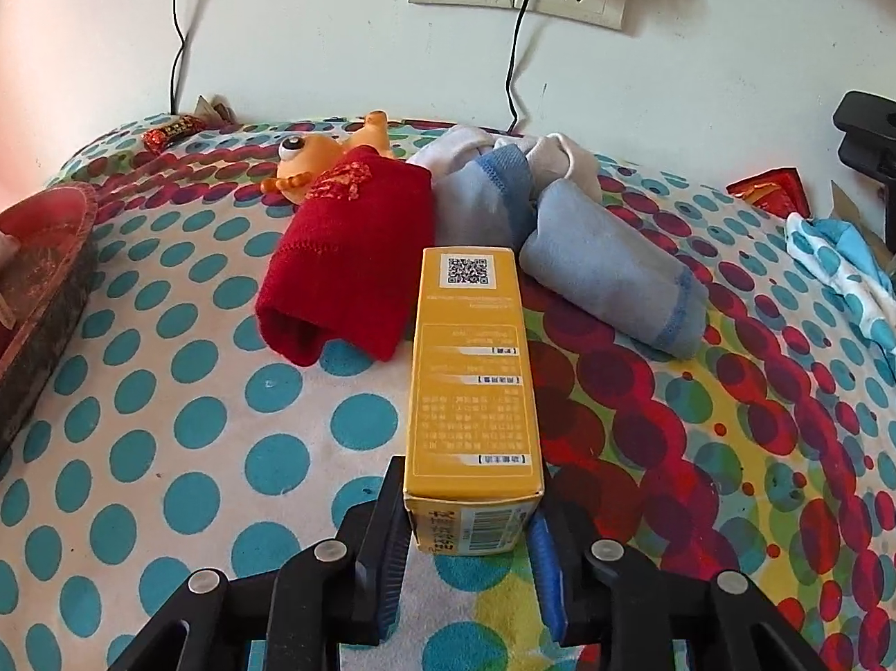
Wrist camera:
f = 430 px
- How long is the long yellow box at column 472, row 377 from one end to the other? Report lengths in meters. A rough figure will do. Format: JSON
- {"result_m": 0.10}
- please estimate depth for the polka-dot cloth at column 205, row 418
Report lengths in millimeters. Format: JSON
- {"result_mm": 143}
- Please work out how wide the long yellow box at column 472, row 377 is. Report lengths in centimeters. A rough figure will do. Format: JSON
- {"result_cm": 3}
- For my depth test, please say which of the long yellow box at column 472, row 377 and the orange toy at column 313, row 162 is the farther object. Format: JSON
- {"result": "orange toy"}
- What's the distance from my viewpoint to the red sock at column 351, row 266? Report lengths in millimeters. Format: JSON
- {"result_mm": 145}
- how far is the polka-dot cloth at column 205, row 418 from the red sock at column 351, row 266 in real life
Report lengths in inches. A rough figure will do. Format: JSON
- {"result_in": 3}
